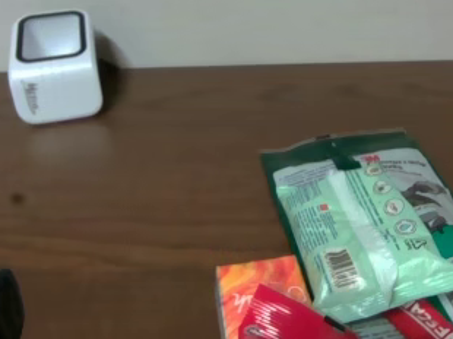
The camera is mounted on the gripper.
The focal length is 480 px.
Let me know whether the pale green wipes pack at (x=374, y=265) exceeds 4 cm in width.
yes
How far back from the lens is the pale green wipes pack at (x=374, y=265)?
approximately 25.9 cm
